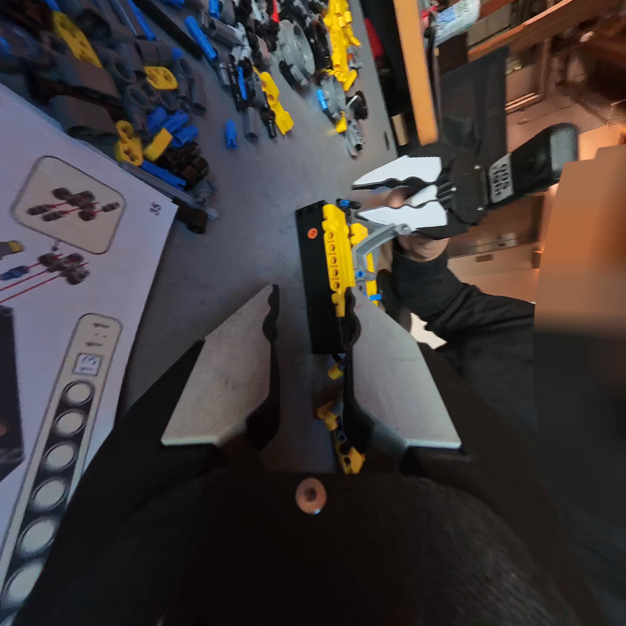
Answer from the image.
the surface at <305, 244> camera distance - 185 mm
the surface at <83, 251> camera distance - 80 mm
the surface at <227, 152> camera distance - 139 mm
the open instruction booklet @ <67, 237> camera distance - 78 mm
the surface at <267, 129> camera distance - 173 mm
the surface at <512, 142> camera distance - 4873 mm
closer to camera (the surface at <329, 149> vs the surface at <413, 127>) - the surface at <329, 149>
